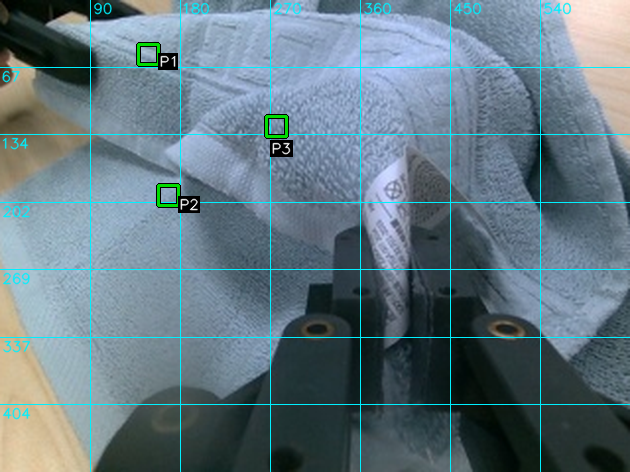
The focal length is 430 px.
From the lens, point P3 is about one hundred thirty-nine millimetres away.
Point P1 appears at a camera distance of two hundred seventeen millimetres.
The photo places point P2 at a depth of two hundred thirty-three millimetres.
